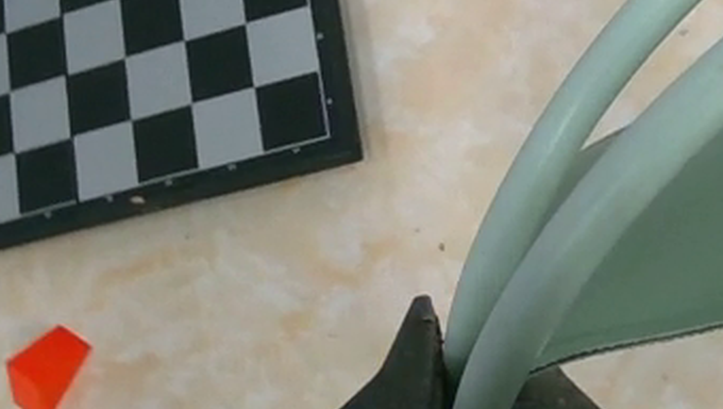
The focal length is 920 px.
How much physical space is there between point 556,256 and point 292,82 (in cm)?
39.5

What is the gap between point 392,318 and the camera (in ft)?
1.491

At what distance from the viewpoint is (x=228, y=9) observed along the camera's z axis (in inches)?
19.48

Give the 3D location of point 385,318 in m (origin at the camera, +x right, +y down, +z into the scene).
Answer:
(0.013, 0.056, 0.456)

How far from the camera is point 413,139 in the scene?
46.8 cm

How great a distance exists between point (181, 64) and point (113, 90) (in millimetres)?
41

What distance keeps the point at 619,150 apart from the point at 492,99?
0.377m

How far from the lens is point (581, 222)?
0.087 meters

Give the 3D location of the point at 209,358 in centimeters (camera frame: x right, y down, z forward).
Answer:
(-7.6, 7.9, 48.4)

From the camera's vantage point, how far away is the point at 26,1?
1.775 feet

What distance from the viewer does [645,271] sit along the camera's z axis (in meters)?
0.102

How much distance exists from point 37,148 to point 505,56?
0.257m

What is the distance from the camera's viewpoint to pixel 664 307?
10.0 centimetres

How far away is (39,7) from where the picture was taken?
0.537 m

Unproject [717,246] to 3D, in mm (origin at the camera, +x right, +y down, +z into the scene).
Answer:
(41, 5, 101)

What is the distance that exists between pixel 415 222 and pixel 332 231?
4.4 centimetres

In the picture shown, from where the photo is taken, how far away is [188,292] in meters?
0.496
